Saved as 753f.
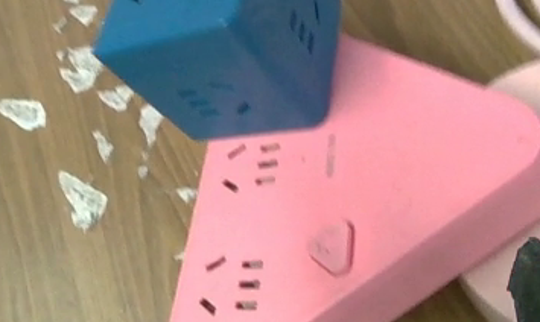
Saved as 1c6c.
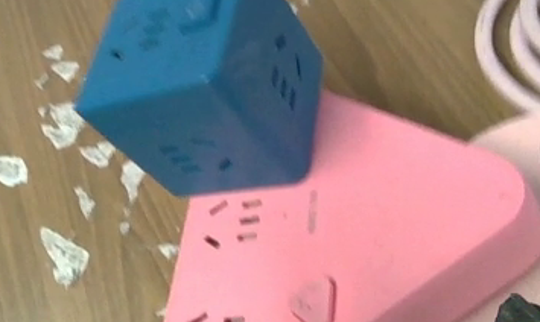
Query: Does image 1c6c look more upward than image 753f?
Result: yes
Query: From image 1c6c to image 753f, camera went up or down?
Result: down
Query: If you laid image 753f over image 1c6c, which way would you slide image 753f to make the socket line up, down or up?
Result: down
